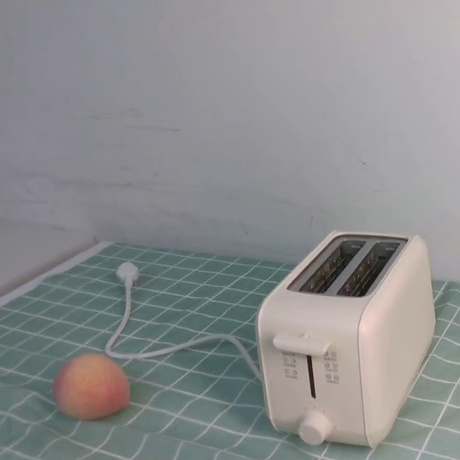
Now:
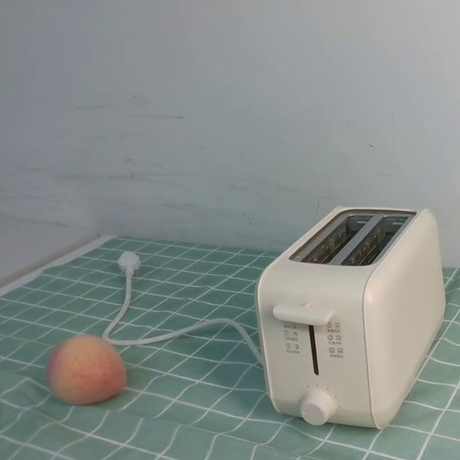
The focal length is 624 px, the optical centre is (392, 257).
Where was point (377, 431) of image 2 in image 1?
[370, 449]
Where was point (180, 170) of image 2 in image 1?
[176, 180]
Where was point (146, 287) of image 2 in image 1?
[145, 297]
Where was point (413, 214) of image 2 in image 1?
[405, 241]
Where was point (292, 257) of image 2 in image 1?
[289, 287]
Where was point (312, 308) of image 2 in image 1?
[310, 339]
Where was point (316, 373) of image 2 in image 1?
[314, 396]
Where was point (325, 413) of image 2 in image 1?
[321, 434]
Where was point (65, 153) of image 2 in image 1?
[62, 161]
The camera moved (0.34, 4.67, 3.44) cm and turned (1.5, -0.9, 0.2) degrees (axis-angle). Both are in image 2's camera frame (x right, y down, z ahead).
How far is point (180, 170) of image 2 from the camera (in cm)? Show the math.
In image 1: (176, 180)
Lens distortion: small
Without the rotation = (176, 180) rotated by (-1.5, 0.9, -0.2) degrees = (187, 198)
Parallax in y = 198 - 170 = 28 px
Pixels from centre = 198 - 257 = -59 px
Depth = (focal length * move down - pixels from centre * move ahead) / parallax = (624 * 4.67 - (-59) * 3.44) / 28 = (2914.08 - (-202.96)) / 28 = 3117.04 / 28 = 111.3 cm
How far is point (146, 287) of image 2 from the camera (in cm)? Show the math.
In image 1: (145, 297)
Lens distortion: small
Without the rotation = (145, 297) rotated by (-1.5, 0.9, -0.2) degrees = (156, 314)
Parallax in y = 314 - 287 = 27 px
Pixels from centre = 314 - 257 = 57 px
Depth = (focal length * move down - pixels from centre * move ahead) / parallax = (624 * 4.67 - 57 * 3.44) / 27 = (2914.08 - 196.08) / 27 = 2718 / 27 = 100.7 cm
